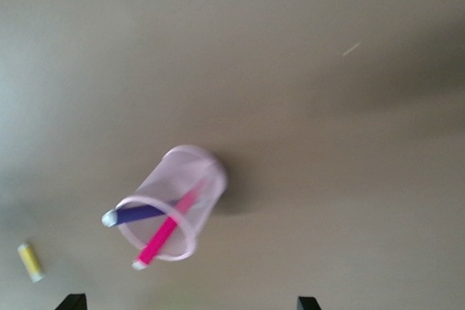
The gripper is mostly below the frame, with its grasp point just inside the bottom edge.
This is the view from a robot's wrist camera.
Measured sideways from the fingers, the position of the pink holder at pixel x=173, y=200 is 1.3 in to the left.
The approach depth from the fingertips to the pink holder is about 7.3 in.
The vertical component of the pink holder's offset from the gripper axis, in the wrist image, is 0.5 in up.
